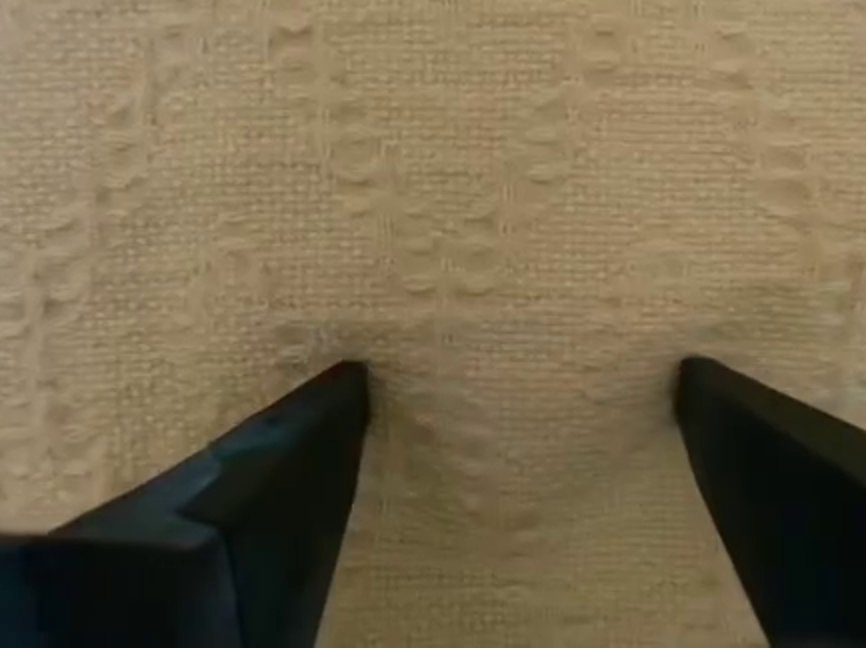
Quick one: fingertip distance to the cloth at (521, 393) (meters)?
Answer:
0.006
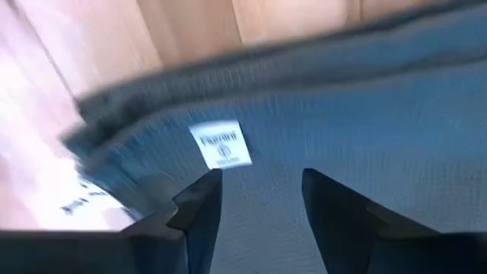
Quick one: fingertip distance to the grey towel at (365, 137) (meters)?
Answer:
0.065
